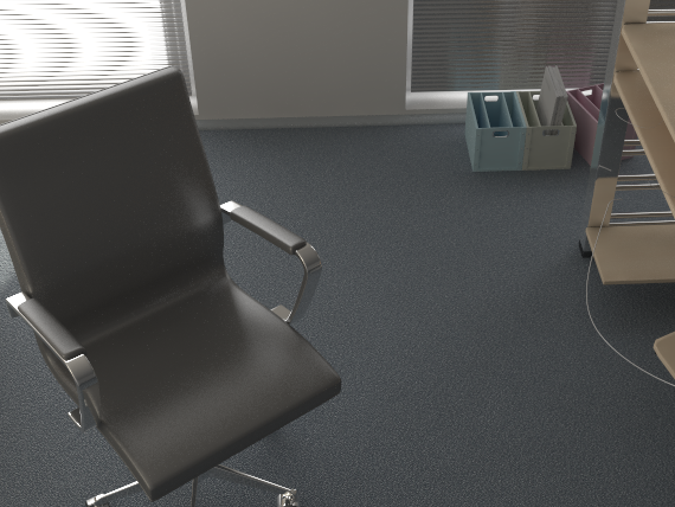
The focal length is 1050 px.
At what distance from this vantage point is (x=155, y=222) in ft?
8.16

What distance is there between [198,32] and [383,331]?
1366 millimetres

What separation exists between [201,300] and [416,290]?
937 millimetres

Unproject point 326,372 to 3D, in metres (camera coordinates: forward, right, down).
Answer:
(2.40, -0.02, 0.27)

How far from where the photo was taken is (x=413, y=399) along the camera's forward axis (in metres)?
3.04

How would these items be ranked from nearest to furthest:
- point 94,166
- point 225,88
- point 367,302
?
point 94,166
point 367,302
point 225,88

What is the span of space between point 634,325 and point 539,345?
32 cm

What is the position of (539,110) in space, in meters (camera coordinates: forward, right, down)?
(3.91, 0.76, -0.54)

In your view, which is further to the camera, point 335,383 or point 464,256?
point 464,256

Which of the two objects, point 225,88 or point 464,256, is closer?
point 464,256

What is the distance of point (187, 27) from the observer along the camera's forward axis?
399cm

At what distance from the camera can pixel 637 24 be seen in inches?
114

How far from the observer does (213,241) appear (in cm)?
262

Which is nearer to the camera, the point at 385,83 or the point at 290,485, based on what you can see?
the point at 290,485

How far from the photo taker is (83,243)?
240cm

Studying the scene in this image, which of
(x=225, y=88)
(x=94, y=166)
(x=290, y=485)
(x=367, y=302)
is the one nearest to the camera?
(x=94, y=166)

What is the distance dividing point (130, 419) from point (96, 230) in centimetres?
43

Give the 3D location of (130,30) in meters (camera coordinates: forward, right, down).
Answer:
(3.91, -0.76, -0.82)

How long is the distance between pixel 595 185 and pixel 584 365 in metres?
0.58

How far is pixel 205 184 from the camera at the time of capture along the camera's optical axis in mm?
2532

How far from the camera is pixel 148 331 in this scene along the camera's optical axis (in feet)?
8.46

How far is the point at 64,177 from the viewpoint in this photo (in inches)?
92.3

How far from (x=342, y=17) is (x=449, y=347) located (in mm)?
1351
